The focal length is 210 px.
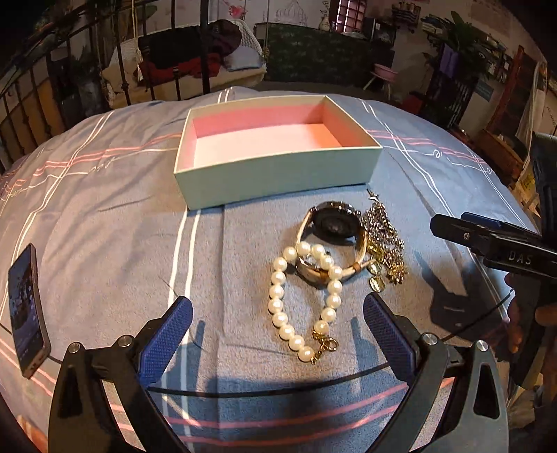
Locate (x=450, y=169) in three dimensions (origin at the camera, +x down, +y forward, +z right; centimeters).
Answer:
(-12.2, 28.9, 32.1)

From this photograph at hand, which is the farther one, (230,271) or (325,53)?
(325,53)

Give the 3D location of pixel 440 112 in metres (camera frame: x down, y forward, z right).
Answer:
(-1.283, 1.468, 1.690)

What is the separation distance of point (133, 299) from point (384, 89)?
10.731ft

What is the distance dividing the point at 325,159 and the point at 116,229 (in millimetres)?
218

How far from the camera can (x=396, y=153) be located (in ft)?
0.954

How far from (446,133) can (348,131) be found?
43.4 centimetres

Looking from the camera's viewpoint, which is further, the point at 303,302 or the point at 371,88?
the point at 371,88

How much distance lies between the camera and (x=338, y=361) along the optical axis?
0.116 metres

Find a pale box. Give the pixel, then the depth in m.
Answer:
(278,174), 0.188 m

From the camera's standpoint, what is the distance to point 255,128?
0.288 metres

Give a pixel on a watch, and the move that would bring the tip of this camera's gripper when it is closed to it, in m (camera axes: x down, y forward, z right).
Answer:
(334,226), offset (-0.041, 0.034, 0.045)

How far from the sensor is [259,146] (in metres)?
0.261

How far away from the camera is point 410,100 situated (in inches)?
58.83

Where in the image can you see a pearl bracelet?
[303,303]

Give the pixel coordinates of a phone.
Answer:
(27, 310)

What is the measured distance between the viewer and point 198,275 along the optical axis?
0.156 meters

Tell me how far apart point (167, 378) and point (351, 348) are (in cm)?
12.3

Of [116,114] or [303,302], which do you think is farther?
[116,114]

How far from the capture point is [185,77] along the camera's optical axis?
970mm

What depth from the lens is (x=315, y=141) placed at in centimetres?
27.2
